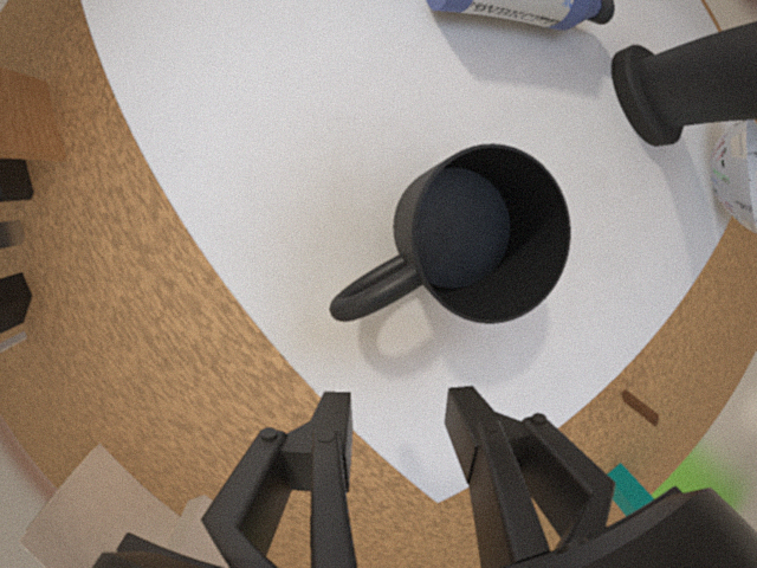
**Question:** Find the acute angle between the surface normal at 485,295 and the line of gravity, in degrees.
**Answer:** 90°

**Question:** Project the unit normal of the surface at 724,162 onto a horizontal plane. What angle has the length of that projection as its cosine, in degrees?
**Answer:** 30°

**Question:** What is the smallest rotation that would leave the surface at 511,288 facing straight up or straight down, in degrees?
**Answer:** 90°

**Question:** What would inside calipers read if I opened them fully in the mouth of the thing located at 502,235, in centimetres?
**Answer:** 7 cm

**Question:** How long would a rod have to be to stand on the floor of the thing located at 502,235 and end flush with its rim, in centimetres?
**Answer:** 5 cm

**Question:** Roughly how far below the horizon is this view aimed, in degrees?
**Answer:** 76°

